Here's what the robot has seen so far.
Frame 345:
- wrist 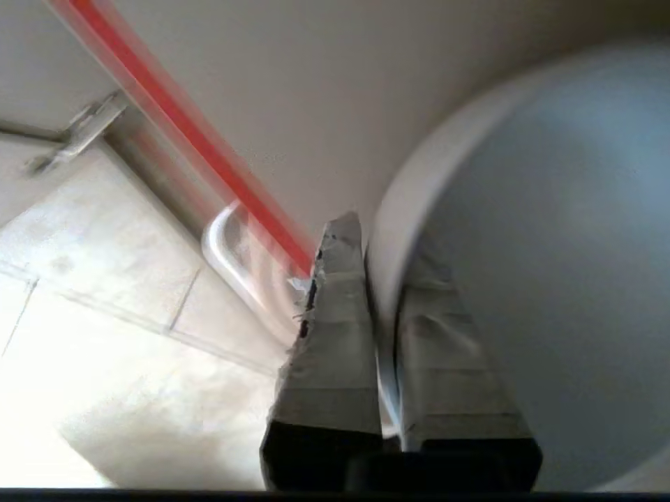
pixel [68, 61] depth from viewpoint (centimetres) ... 31
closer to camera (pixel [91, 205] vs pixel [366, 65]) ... pixel [366, 65]
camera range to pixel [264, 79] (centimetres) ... 14
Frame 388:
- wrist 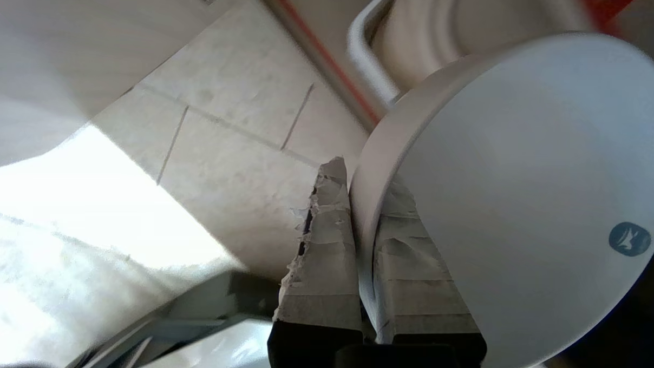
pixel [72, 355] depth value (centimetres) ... 73
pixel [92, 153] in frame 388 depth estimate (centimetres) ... 63
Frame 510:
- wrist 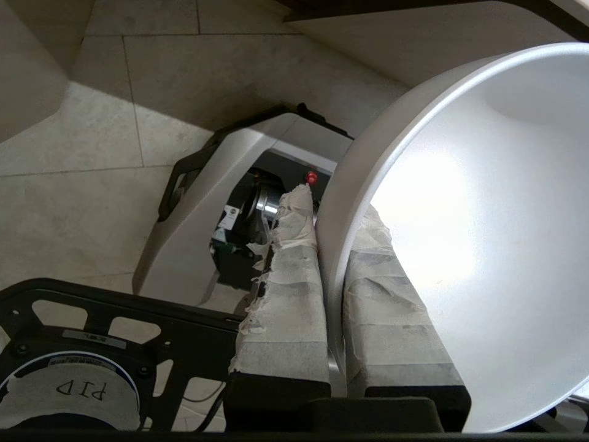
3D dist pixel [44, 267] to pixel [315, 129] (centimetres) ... 89
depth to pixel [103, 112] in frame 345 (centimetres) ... 42
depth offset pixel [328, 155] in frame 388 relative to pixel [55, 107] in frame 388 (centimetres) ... 24
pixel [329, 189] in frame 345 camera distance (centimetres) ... 15
